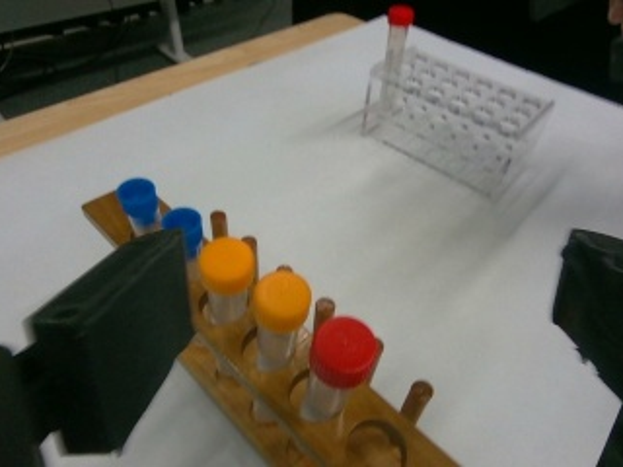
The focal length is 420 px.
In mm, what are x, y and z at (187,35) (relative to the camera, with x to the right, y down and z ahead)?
(-586, -942, 2040)

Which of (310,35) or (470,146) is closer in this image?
(470,146)

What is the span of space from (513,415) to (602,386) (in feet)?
0.224

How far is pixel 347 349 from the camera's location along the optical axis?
129mm

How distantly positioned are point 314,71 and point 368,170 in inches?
8.28

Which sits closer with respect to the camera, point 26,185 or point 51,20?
point 26,185

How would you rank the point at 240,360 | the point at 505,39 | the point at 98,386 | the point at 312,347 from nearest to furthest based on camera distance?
the point at 98,386
the point at 312,347
the point at 240,360
the point at 505,39

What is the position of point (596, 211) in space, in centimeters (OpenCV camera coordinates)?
(26.4, -2.1, 37.6)

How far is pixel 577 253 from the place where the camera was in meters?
0.077

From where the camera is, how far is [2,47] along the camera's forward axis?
5.919 ft

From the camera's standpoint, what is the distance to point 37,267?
313 mm

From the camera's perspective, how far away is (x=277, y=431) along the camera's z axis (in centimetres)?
22.5

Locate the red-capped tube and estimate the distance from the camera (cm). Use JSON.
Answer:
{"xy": [343, 353], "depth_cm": 12.8}

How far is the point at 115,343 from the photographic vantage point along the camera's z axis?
66 millimetres

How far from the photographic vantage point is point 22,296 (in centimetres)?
29.5

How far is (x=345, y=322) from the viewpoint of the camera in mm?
135

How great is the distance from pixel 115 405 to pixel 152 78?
1.840 feet

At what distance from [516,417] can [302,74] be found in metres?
0.446
